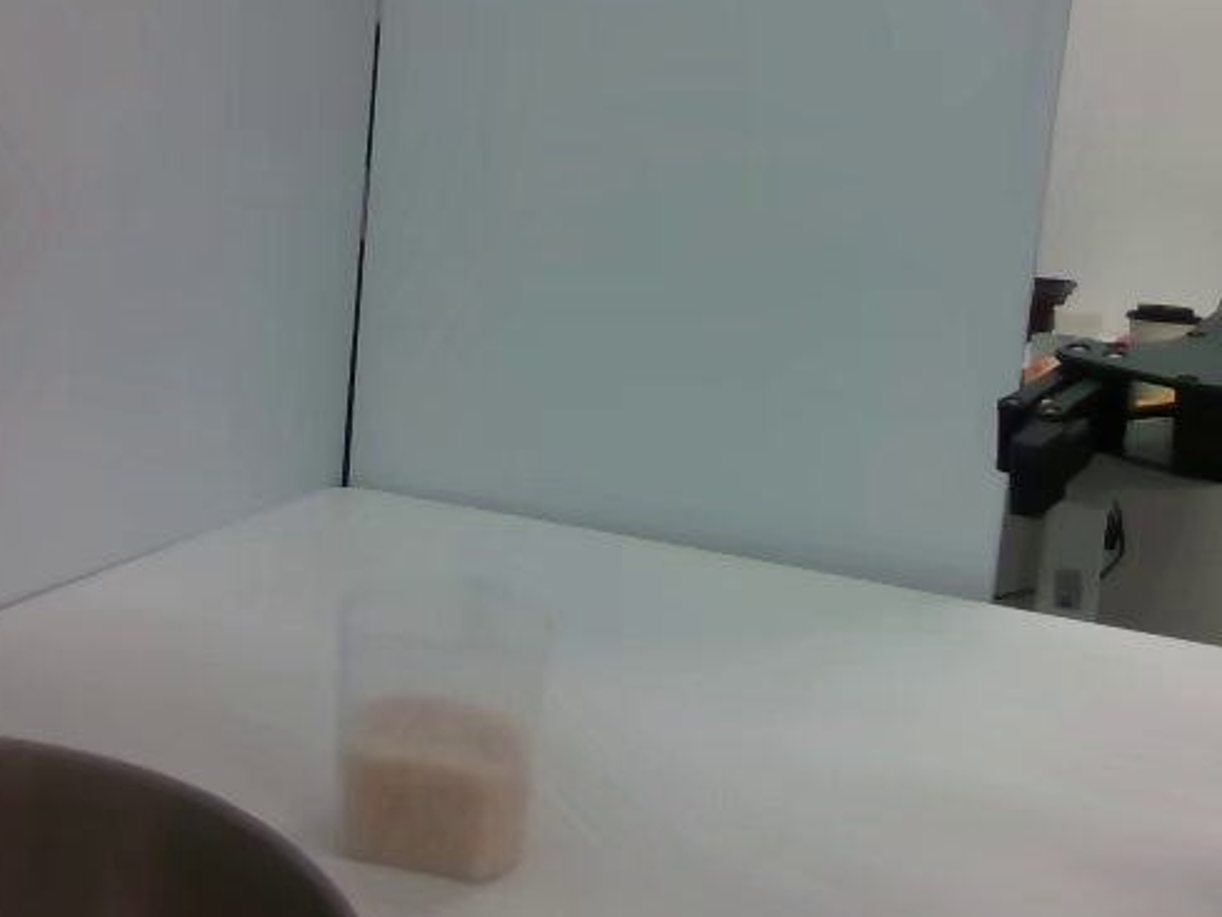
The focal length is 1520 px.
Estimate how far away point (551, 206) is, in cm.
91.1
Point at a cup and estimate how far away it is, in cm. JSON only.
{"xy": [446, 660], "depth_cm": 49.5}
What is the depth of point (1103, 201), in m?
2.41
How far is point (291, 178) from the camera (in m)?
0.86
